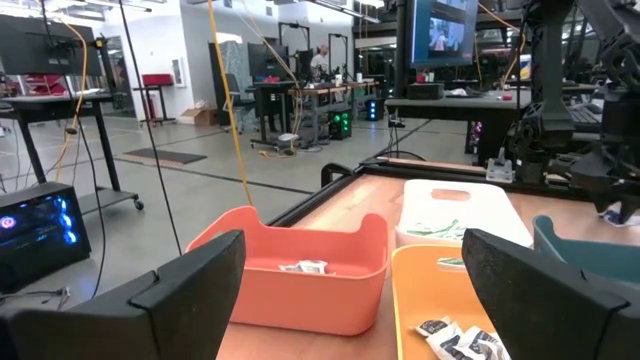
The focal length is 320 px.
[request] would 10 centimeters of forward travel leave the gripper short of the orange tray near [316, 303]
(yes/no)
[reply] Yes
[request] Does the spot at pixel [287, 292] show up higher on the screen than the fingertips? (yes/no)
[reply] No
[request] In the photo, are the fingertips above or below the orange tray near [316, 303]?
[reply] Above
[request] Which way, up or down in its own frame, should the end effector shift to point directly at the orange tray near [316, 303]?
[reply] Down
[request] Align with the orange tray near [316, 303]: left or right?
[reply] left
